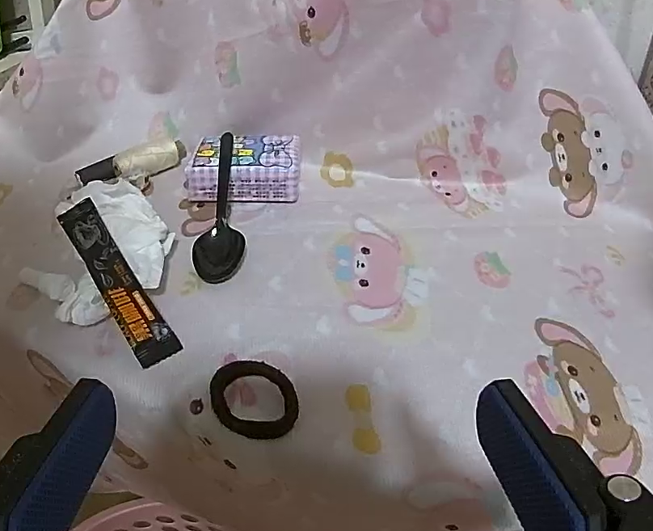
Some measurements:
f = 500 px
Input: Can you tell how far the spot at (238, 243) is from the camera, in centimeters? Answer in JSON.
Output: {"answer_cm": 27.1}
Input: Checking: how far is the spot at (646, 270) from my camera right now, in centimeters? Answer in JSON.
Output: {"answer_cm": 28.2}
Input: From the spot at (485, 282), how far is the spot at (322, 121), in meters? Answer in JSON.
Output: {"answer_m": 0.159}
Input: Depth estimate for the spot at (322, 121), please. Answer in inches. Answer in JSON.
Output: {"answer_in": 13.3}
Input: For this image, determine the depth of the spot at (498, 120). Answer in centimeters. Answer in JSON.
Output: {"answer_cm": 31.9}
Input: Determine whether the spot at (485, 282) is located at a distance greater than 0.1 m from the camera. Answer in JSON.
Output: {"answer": true}
